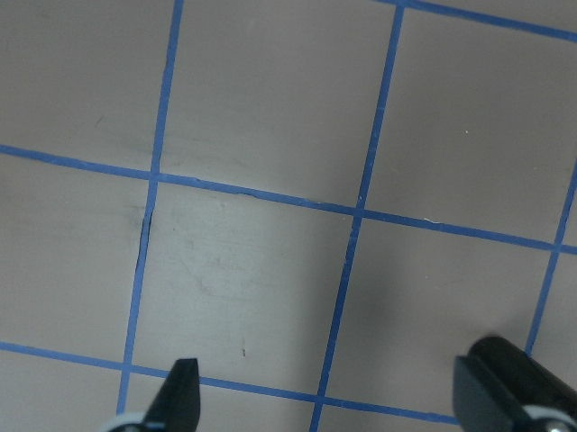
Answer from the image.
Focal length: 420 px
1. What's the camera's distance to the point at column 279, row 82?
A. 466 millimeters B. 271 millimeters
A
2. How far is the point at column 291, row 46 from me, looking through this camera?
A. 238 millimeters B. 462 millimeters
B
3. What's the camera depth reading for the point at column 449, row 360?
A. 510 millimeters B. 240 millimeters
A
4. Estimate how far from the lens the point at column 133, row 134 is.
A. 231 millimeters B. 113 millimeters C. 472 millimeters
C
